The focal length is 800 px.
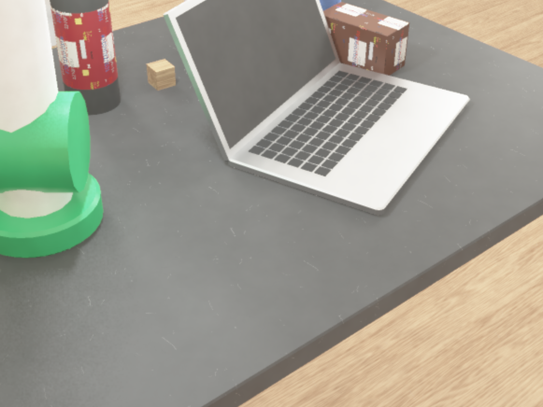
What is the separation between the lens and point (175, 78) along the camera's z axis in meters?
1.180

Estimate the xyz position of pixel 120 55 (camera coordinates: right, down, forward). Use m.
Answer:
(-0.240, -0.235, 1.266)

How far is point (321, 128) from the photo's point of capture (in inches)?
41.98

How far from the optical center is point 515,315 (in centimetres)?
202.0

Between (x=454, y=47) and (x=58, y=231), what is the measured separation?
0.749m

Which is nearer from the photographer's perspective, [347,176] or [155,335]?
[155,335]

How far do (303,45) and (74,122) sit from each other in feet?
1.402

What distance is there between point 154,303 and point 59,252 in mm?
138

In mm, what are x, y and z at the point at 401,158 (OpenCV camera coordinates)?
(165, -58, 1009)

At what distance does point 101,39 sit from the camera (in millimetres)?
1059

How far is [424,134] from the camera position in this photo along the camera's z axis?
3.460 feet

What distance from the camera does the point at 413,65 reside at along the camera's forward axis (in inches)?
49.00

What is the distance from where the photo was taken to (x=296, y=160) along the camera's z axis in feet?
3.286

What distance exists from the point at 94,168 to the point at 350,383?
40.75 inches

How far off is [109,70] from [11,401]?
52.6cm

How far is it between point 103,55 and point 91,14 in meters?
0.062

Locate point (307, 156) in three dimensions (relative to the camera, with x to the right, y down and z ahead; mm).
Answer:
(46, -60, 1009)

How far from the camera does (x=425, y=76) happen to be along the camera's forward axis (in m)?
1.217

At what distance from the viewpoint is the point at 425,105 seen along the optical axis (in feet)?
3.667
